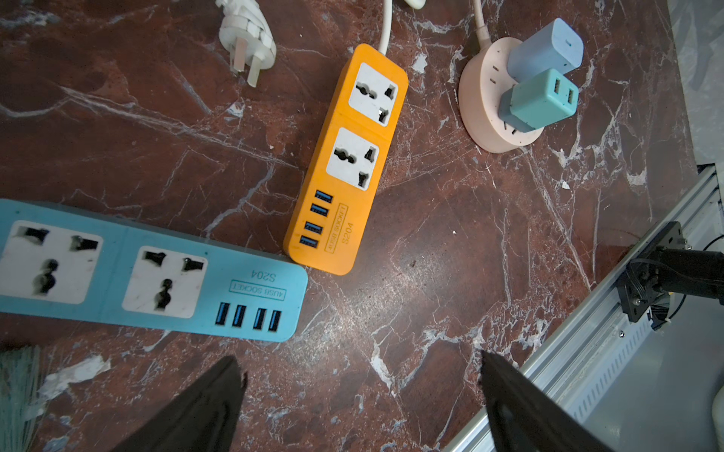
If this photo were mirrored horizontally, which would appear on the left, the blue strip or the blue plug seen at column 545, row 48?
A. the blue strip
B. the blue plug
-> B
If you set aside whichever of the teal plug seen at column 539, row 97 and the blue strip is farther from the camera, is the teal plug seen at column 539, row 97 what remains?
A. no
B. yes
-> A
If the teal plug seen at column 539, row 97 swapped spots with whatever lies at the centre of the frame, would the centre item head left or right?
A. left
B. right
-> B
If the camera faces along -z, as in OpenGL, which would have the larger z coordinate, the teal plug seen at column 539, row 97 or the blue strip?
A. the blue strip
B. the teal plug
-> A
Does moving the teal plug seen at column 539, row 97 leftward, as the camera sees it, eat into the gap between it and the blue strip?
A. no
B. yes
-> B
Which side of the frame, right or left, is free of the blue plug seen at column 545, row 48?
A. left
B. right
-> A
